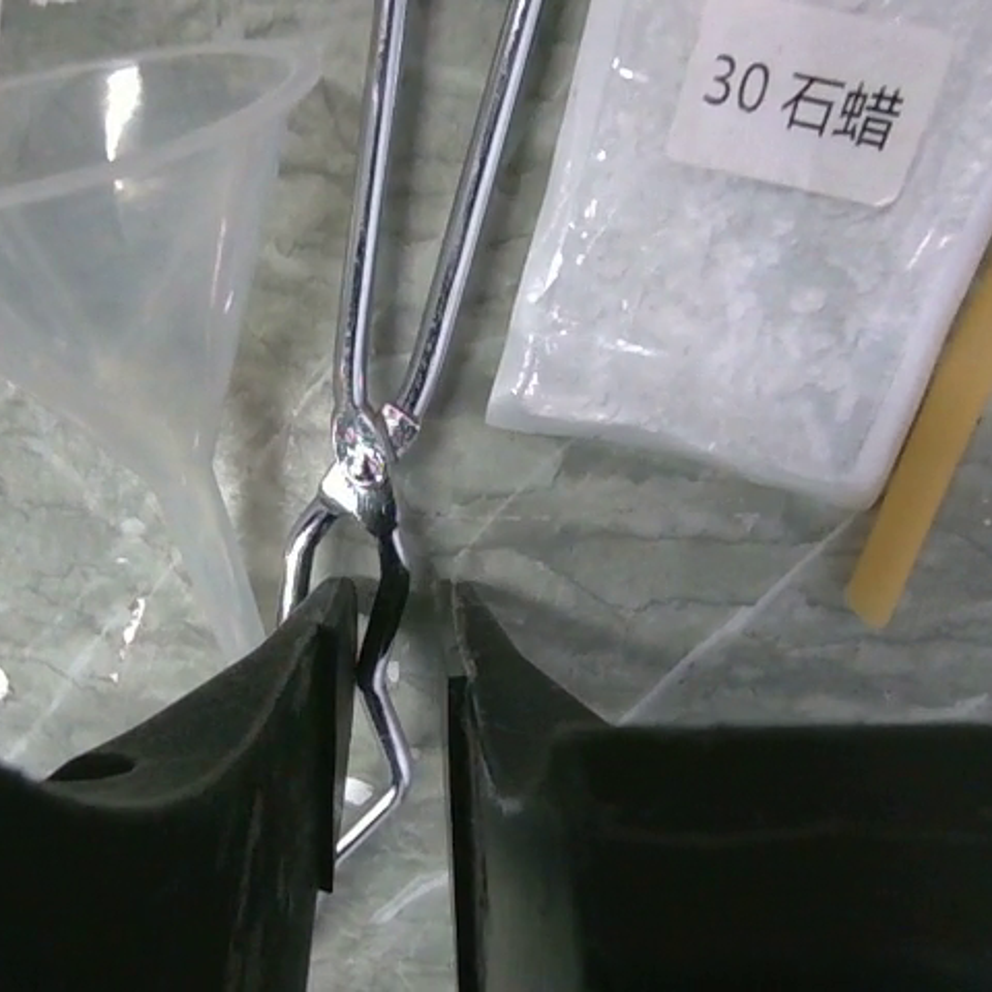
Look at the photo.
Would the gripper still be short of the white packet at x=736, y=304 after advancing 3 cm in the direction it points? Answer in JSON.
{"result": false}
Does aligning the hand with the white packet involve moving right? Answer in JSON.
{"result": true}
